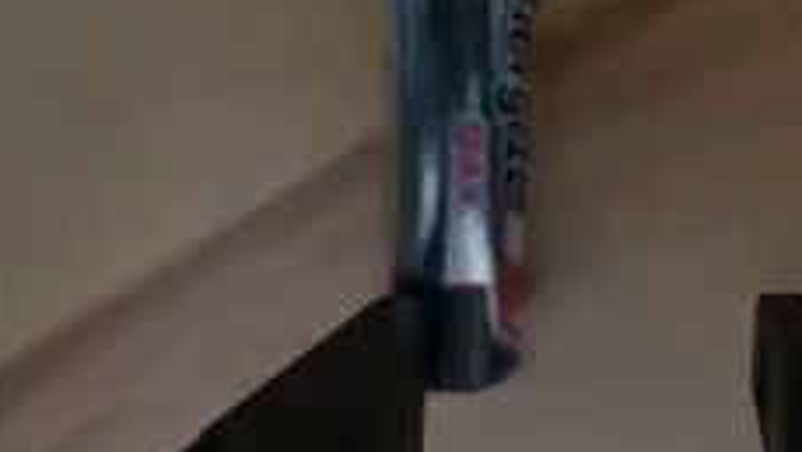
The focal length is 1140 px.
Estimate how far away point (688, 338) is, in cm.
12.1
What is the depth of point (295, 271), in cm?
12.3
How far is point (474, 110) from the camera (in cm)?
10.2
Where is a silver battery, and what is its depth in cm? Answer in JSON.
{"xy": [464, 124], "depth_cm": 10.3}
